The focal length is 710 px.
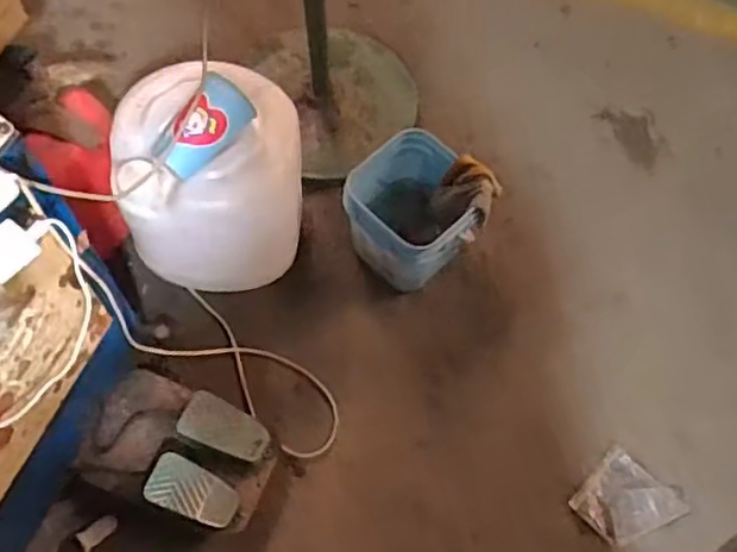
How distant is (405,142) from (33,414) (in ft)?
2.522

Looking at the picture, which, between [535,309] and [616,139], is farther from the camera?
[616,139]

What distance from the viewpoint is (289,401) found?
4.196 feet

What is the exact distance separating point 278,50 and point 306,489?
933 millimetres

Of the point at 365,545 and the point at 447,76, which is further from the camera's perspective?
the point at 447,76

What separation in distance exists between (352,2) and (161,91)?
787mm

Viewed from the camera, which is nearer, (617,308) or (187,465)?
(187,465)

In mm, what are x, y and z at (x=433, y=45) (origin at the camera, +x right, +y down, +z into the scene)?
(159, -566, 1752)

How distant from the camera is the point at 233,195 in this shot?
1.105m

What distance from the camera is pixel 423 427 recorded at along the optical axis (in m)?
1.296

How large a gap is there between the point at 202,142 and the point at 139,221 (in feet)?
0.579

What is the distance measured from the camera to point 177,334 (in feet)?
4.309

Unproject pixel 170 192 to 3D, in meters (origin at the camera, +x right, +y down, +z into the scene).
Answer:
(-0.300, -0.127, 1.080)

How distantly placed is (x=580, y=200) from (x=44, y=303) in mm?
1182

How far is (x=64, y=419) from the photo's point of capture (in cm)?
114.6

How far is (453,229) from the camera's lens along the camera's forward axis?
1.226 meters

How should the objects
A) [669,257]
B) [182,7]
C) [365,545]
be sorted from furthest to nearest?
[182,7], [669,257], [365,545]

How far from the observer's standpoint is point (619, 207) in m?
1.574

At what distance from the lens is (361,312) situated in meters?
1.386

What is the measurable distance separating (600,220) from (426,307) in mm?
503

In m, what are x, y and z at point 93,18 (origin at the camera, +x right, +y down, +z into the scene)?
(-0.642, -0.600, 1.660)

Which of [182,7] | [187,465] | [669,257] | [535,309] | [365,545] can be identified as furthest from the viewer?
[182,7]

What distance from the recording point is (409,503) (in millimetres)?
1233
